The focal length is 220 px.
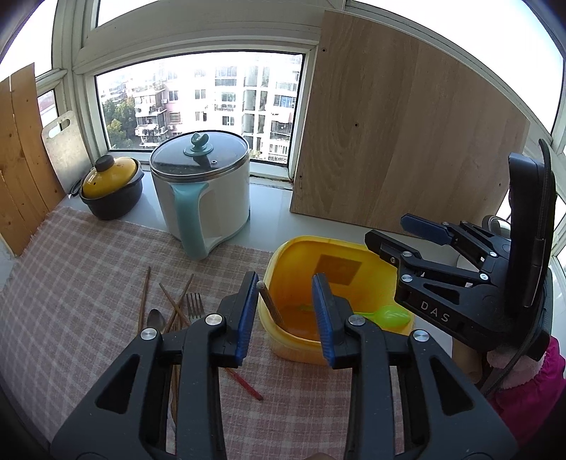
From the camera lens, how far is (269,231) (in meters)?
0.42

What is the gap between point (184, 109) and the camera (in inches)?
18.44

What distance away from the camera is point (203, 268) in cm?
33.9

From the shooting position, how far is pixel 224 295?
0.31 metres

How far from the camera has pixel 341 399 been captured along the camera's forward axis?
0.21 metres

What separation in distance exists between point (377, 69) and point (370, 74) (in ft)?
0.05

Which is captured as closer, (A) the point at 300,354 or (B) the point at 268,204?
(A) the point at 300,354

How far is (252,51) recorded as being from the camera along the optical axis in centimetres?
35.6

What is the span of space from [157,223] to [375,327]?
1.435 feet

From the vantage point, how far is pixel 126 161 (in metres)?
0.39

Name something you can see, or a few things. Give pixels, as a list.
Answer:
- counter [70, 268]
- window [197, 106]

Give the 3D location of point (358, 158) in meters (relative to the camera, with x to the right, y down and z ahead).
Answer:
(0.139, -0.121, 0.376)

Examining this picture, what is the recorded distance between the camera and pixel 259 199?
0.48 meters

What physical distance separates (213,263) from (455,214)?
0.54m

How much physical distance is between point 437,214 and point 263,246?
0.40 m

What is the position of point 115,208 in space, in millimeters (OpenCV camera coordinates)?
(-360, -31, 364)

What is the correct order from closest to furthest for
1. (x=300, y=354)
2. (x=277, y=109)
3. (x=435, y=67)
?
(x=300, y=354)
(x=435, y=67)
(x=277, y=109)

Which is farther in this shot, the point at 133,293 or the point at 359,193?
the point at 359,193
